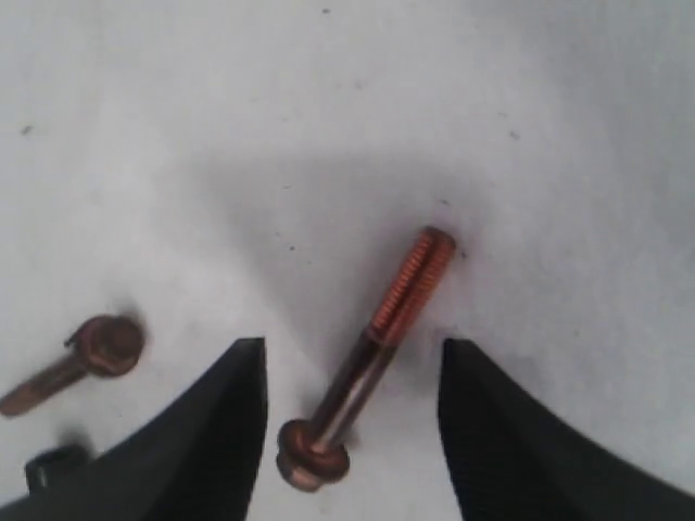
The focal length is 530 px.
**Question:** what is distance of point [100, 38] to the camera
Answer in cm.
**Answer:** roughly 14.4 cm

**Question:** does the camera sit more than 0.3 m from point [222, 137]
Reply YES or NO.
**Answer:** NO

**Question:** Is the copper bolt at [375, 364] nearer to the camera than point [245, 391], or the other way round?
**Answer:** point [245, 391]

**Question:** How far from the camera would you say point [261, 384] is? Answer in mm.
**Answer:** roughly 110 mm

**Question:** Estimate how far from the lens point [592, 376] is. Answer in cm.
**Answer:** roughly 11.1 cm

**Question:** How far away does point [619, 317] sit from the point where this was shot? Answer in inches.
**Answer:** roughly 4.2 in

